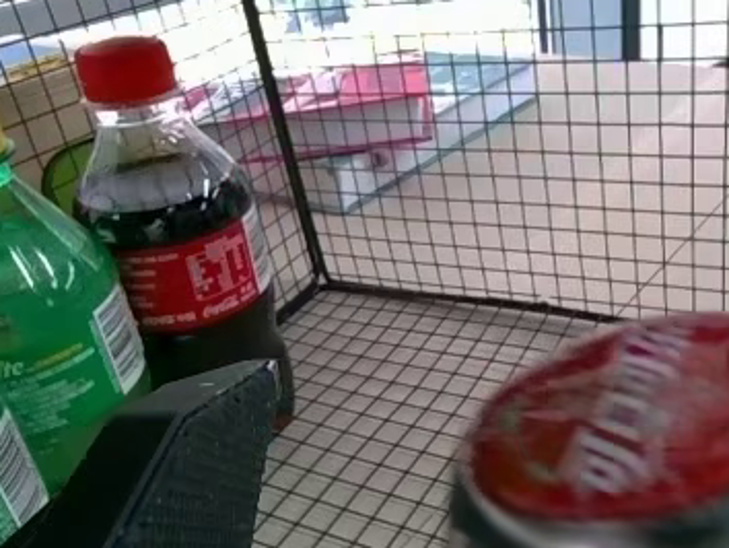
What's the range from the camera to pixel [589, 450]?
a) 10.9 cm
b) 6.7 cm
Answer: b)
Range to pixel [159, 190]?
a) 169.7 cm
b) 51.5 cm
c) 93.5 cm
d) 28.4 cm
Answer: d)
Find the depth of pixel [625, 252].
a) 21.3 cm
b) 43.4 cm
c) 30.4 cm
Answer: b)
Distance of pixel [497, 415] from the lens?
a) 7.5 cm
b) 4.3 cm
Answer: a)
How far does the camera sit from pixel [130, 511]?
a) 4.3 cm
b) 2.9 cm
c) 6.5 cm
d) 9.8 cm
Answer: c)
